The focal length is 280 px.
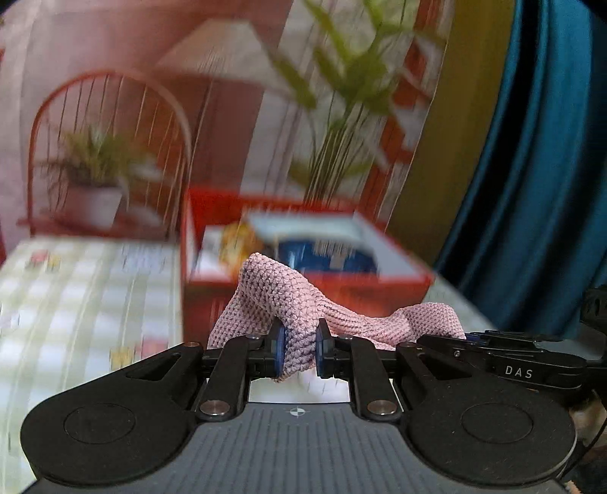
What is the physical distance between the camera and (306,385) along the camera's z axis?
305 mm

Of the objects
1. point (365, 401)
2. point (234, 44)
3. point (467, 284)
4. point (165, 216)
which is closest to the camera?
point (365, 401)

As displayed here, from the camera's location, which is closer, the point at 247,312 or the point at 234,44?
the point at 247,312

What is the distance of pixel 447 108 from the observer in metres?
0.592

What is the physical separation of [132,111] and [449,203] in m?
0.840

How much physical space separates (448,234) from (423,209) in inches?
6.38

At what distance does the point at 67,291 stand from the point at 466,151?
949mm

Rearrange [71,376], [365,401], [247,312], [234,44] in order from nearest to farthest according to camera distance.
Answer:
[365,401]
[247,312]
[71,376]
[234,44]

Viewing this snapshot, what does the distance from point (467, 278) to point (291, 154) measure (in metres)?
0.645

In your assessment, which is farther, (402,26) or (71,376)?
(402,26)

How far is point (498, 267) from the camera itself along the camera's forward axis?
0.594 m

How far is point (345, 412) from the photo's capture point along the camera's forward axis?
0.203 feet

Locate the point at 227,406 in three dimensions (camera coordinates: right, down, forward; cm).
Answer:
(-1.8, 3.7, 6.2)

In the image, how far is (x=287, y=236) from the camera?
313 mm

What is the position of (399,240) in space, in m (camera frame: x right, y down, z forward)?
(0.278, -0.046, 0.772)

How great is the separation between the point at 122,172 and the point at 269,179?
1.037 ft

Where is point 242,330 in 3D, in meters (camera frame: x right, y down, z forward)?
(-0.031, 0.039, 0.147)

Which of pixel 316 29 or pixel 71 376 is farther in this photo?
pixel 316 29

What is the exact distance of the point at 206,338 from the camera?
26.8 cm

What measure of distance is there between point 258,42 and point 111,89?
0.298 m

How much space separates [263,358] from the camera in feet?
0.301

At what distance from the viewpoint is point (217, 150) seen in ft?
1.710

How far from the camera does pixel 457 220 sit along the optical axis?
78.6cm
